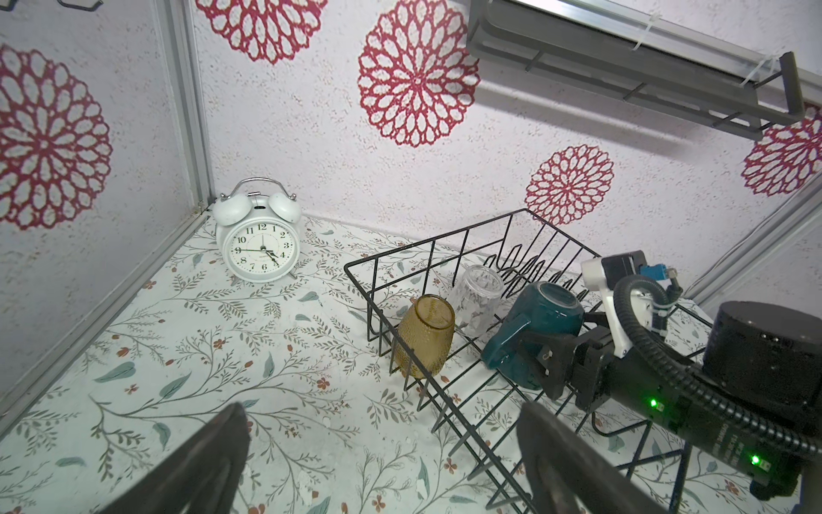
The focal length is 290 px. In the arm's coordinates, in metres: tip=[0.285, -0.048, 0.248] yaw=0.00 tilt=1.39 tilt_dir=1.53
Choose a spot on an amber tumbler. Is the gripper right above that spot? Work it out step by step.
Amber tumbler: pixel (425, 335)
Going straight down, the gripper lands: below the image
Gap right in the image ≈ 0.074 m
Gap up in the image ≈ 0.157 m
Image right, in the arm's axes = (cos(yaw), sin(yaw)) = (cos(0.00), sin(0.00)) = (1.000, 0.000)
Image up, in the arm's axes = (-sin(yaw), cos(yaw)) = (0.000, 1.000)
Move = gap right × image right + gap up × image up = 0.074 × (1.000, 0.000) + 0.157 × (0.000, 1.000) = (0.074, 0.157) m
Goal = tip + move = (0.285, -0.048) + (0.074, 0.157) = (0.359, 0.109) m
Length of the move = √(0.074² + 0.157²) = 0.174 m
Lined up (within 0.02 m)? 0.174 ≥ 0.02, so no
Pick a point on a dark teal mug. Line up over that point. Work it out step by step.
Dark teal mug: pixel (533, 324)
Going straight down, the gripper lands: below the image
Gap right in the image ≈ 0.194 m
Gap up in the image ≈ 0.168 m
Image right, in the arm's axes = (cos(yaw), sin(yaw)) = (cos(0.00), sin(0.00)) = (1.000, 0.000)
Image up, in the arm's axes = (-sin(yaw), cos(yaw)) = (0.000, 1.000)
Move = gap right × image right + gap up × image up = 0.194 × (1.000, 0.000) + 0.168 × (0.000, 1.000) = (0.194, 0.168) m
Goal = tip + move = (0.285, -0.048) + (0.194, 0.168) = (0.479, 0.120) m
Length of the move = √(0.194² + 0.168²) = 0.257 m
Lined up before the move (within 0.02 m)? 0.257 ≥ 0.02, so no
